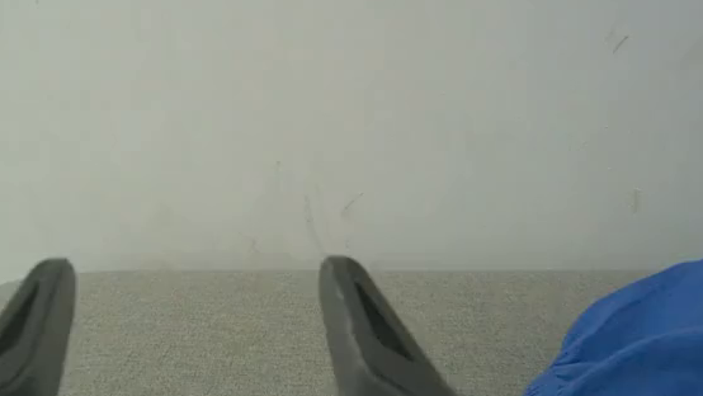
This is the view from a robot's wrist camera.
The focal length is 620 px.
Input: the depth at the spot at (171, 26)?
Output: 20 inches
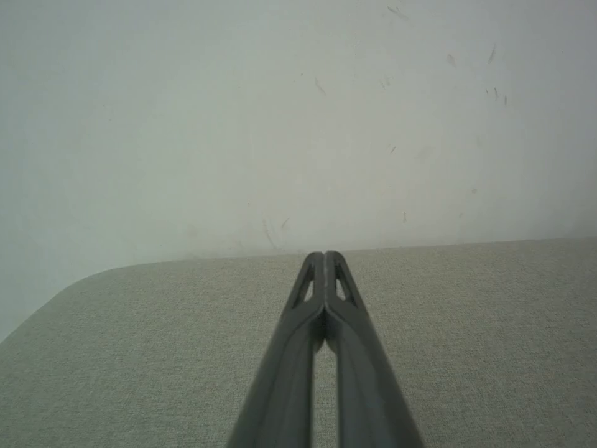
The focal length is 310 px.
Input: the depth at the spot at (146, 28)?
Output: 17 inches
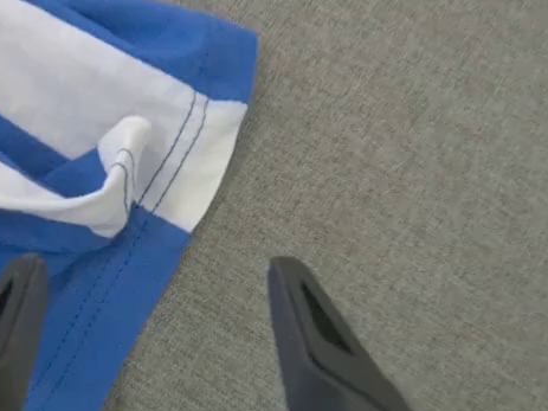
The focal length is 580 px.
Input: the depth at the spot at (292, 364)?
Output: 4 inches
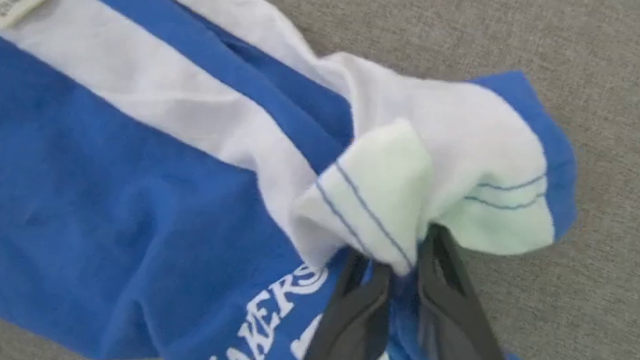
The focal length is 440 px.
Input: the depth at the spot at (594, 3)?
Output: 6 inches
